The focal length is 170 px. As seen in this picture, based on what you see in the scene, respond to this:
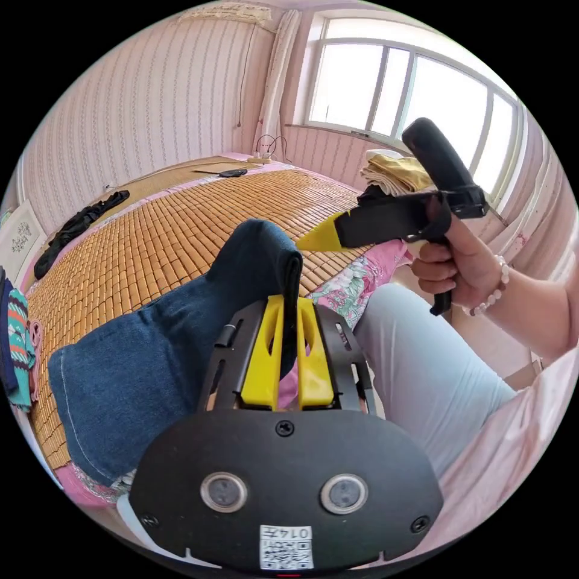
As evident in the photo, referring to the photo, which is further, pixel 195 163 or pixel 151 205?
pixel 195 163

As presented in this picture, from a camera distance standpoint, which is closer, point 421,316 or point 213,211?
point 421,316

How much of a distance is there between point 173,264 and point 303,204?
517mm

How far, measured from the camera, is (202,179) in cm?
78.8

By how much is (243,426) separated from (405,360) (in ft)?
0.908

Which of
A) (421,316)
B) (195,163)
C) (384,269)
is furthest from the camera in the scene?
(195,163)

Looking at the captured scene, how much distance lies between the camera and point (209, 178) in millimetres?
794

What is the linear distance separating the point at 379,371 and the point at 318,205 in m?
0.626

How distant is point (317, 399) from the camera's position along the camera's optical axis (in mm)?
61

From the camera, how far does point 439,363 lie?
0.598 ft

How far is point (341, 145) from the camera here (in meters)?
1.209

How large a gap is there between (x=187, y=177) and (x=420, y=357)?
1409 mm

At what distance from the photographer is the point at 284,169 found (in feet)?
3.342

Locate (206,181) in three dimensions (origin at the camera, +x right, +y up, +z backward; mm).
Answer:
(-482, 632, -754)

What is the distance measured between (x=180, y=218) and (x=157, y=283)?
311 mm

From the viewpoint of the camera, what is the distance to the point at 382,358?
0.274m

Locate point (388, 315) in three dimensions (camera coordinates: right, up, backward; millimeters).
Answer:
(189, -41, -304)

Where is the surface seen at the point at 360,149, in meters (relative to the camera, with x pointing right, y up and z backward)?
(0.616, 1.323, -1.129)

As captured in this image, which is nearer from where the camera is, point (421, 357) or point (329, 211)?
point (421, 357)

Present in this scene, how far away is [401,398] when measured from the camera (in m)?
0.200

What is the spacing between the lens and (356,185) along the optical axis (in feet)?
4.517

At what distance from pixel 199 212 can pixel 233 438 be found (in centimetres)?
66.5

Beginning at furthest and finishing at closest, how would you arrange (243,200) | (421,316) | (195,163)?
(195,163) → (243,200) → (421,316)
